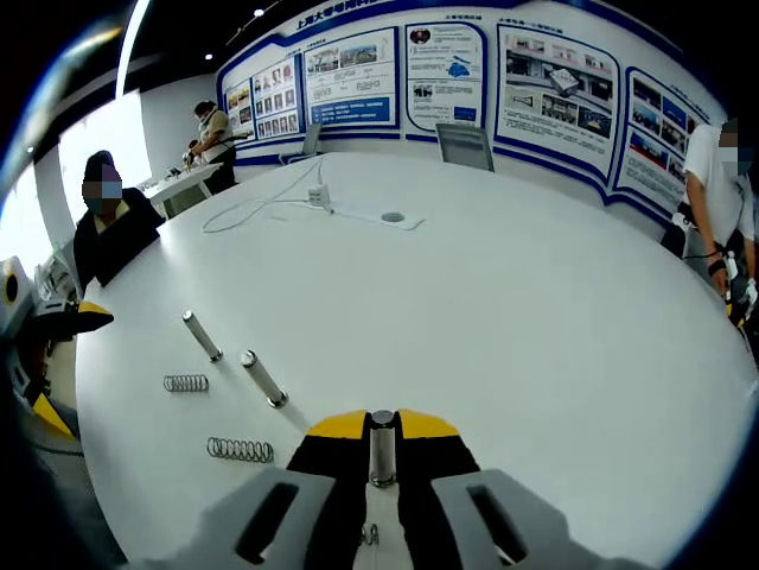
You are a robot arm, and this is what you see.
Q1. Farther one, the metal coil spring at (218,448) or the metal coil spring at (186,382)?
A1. the metal coil spring at (186,382)

